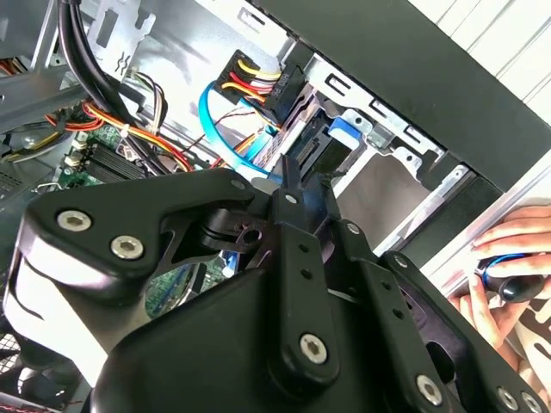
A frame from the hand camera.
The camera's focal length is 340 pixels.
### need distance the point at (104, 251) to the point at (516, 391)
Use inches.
They're about 3.9 inches apart.

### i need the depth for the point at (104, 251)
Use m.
The camera is 0.066 meters from the point at (104, 251).

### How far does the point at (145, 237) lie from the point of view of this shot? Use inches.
Looks like 2.9 inches.

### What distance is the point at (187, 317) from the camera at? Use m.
Roughly 0.065 meters.

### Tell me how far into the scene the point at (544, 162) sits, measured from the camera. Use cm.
That's 35.1 centimeters.

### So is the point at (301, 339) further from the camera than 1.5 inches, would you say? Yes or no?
yes

